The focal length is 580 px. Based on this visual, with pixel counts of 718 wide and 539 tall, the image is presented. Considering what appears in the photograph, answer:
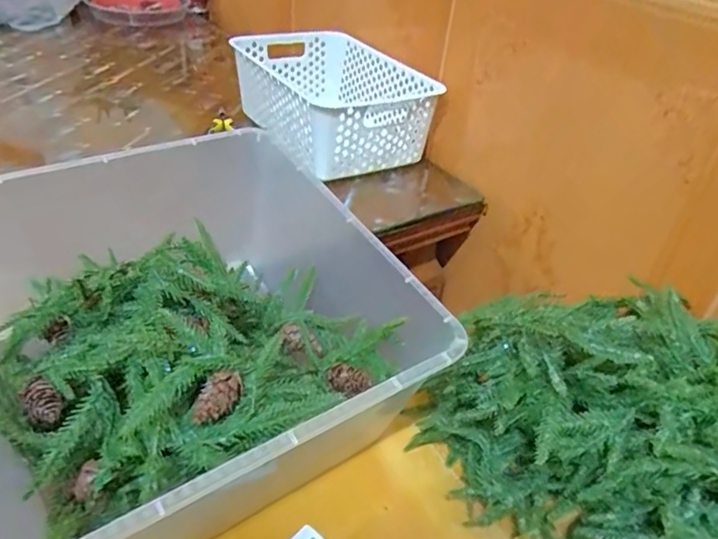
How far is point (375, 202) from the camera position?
2.551 feet

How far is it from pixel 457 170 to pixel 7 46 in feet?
3.315

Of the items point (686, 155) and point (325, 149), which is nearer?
point (686, 155)

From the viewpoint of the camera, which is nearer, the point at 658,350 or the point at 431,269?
the point at 658,350

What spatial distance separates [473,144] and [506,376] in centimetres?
45.9

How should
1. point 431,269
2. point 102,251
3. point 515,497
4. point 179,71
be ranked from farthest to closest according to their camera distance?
point 179,71 > point 431,269 > point 102,251 > point 515,497

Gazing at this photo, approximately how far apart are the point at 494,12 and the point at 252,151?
37.9 centimetres

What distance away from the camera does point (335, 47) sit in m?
1.001

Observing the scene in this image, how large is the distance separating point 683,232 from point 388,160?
39.3 centimetres

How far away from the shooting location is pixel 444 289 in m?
0.929

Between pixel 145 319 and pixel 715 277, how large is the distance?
1.719 feet

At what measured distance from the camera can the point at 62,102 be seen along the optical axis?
3.203ft

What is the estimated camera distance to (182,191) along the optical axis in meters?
0.531

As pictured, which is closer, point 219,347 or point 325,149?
point 219,347

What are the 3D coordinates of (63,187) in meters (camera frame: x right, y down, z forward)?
(-0.235, -0.065, 0.459)

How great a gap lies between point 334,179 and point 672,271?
1.406 feet

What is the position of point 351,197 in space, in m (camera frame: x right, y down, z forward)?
(-0.011, -0.097, 0.775)

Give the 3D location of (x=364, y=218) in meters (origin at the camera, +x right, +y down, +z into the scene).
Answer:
(0.007, -0.067, 0.752)

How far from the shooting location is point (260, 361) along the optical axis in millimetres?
379

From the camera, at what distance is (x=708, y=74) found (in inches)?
20.64

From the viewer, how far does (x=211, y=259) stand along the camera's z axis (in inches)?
18.02

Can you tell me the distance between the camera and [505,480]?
0.434m

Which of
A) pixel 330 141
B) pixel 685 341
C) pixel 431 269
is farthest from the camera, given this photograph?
pixel 431 269
